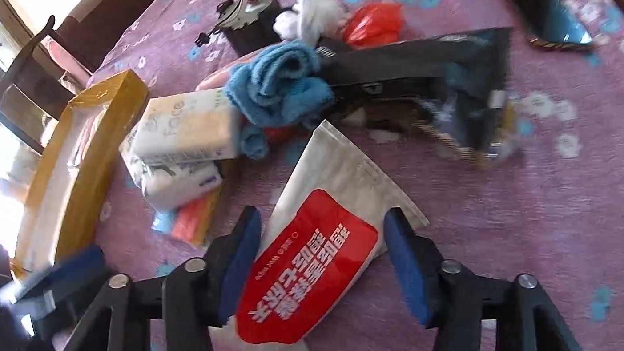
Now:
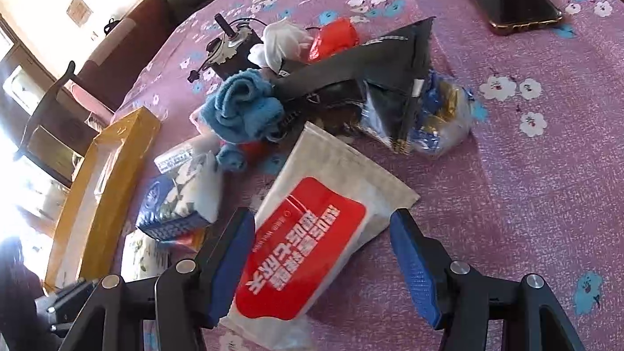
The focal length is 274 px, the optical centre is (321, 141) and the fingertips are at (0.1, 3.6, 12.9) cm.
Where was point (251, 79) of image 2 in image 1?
[306, 54]
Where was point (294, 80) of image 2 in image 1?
[345, 63]
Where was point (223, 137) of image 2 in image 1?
[253, 118]
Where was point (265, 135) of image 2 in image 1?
[302, 121]
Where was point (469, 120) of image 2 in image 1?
[519, 135]
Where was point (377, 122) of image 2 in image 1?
[460, 129]
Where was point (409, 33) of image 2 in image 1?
[490, 38]
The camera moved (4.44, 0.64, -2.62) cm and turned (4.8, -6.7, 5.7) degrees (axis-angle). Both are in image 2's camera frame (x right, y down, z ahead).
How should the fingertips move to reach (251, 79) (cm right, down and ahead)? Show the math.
In image 1: (306, 54)
Lens distortion: small
Without the rotation = (306, 54) rotated by (-4.8, 6.7, -5.7) degrees = (331, 79)
Parallax in x = 331 − 251 = 80 px
Pixels from centre = 331 − 321 = 10 px
Depth = (focal length × move right − pixels from centre × move ahead) / parallax = (274 × 4.44 − 10 × (-2.62)) / 80 = (1216.56 − (-26.2)) / 80 = 1242.76 / 80 = 15.5 cm
Right of the camera ≈ -4.1 cm
Down from the camera ≈ -3.7 cm
Offset = (right, down, depth) − fingertips = (-4.1, -3.7, 15.5) − (0.1, 3.6, 12.9) = (-4.2, -7.3, 2.6) cm
Between the fingers? no
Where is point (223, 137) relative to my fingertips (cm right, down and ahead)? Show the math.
In image 1: (253, 118)
Lens distortion: small
Without the rotation = (253, 118) rotated by (-4.8, 6.7, -5.7) degrees = (286, 146)
Parallax in x = 286 − 223 = 63 px
Pixels from centre = 286 − 321 = -35 px
Depth = (focal length × move right − pixels from centre × move ahead) / parallax = (274 × 4.44 − (-35) × (-2.62)) / 63 = (1216.56 − 91.7) / 63 = 1124.86 / 63 = 17.9 cm
Right of the camera ≈ -6.7 cm
Down from the camera ≈ -0.3 cm
Offset = (right, down, depth) − fingertips = (-6.7, -0.3, 17.9) − (0.1, 3.6, 12.9) = (-6.8, -3.9, 5.0) cm
Between the fingers? no
